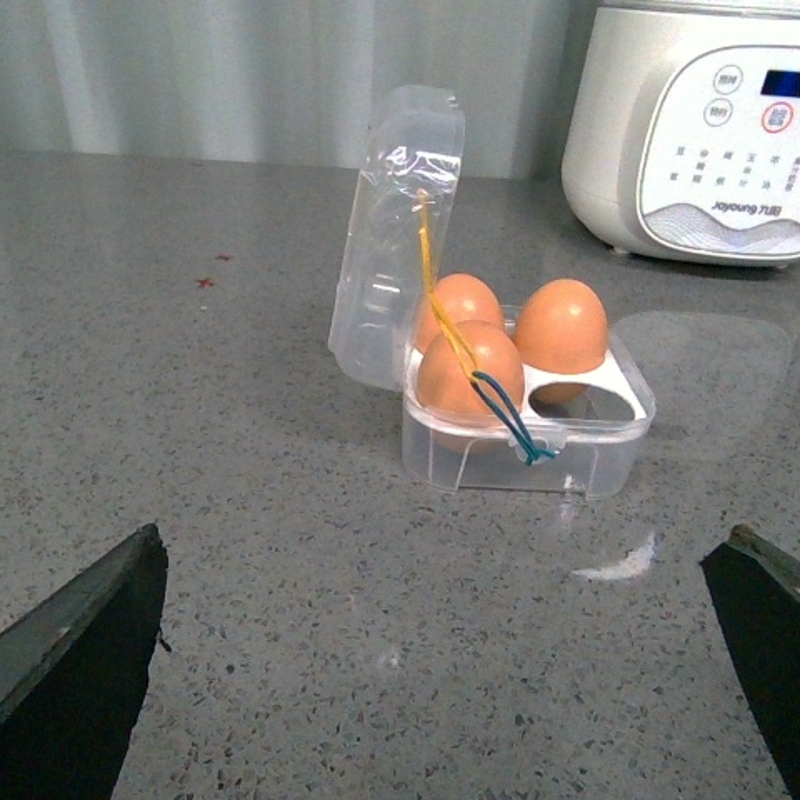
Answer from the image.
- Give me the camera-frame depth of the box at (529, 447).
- 9.6 in
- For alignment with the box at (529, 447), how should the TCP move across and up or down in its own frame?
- Right: 1.9 in, down: 2.5 in
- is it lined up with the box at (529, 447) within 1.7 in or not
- Nope
